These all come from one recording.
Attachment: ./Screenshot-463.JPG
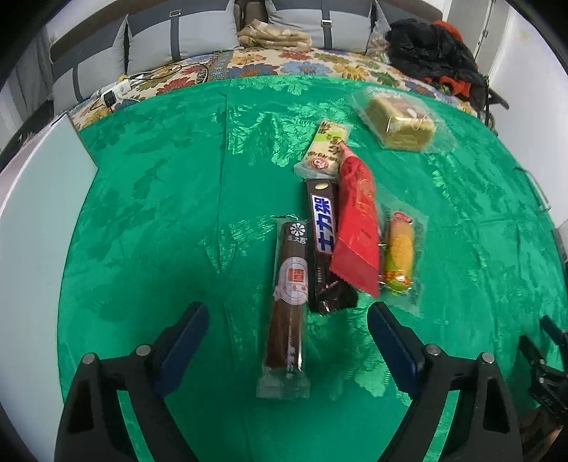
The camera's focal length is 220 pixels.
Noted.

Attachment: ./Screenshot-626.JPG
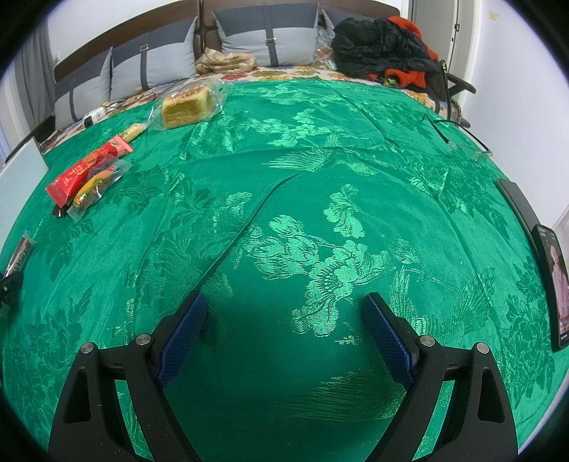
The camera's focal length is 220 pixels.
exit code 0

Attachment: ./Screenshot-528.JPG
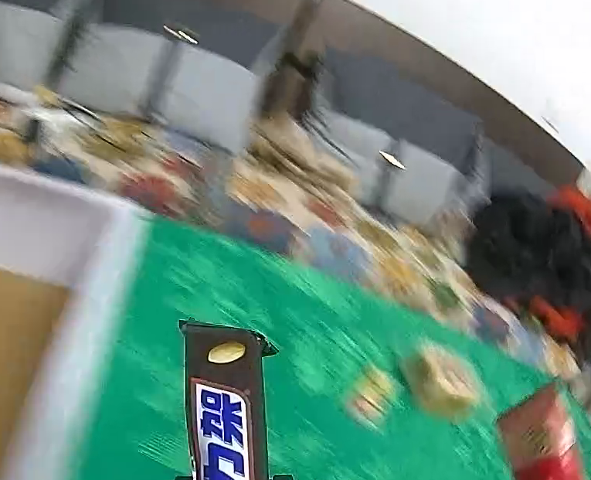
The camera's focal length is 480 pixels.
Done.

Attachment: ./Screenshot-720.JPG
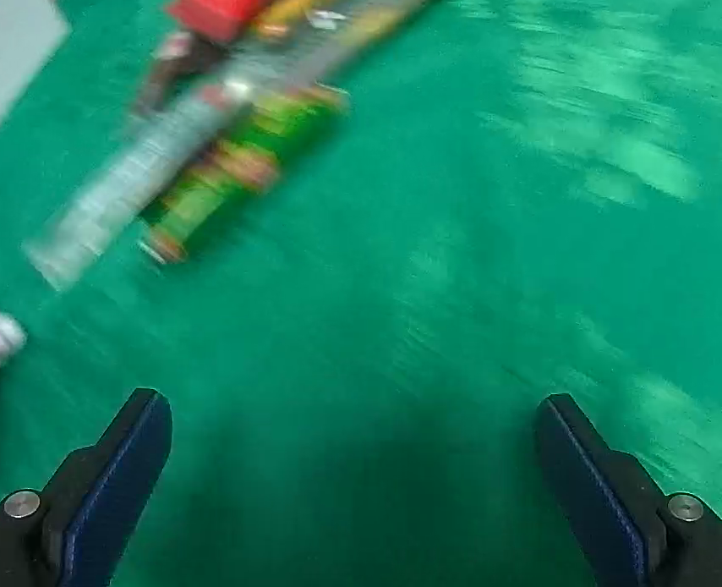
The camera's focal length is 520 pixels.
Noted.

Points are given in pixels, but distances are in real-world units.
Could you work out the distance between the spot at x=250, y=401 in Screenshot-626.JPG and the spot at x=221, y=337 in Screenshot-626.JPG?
3.7 centimeters.

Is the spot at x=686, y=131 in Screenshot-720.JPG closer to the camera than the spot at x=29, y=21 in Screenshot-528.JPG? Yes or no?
Yes.

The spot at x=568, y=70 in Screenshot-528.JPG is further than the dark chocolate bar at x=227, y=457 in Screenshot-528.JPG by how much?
149.3 centimeters.

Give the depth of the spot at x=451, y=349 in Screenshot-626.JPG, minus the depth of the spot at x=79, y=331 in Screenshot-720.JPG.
-13.8 centimeters.

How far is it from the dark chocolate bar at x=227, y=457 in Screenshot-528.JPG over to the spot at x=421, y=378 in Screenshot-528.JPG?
46.6 centimeters.

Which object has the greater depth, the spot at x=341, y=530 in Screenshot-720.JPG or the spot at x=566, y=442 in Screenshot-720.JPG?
The spot at x=341, y=530 in Screenshot-720.JPG.

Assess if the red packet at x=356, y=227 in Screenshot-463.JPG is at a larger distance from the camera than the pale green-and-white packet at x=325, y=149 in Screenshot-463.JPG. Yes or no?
No.

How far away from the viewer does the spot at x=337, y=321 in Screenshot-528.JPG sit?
60.4 centimeters.

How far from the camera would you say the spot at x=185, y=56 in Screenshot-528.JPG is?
119.8 centimeters.

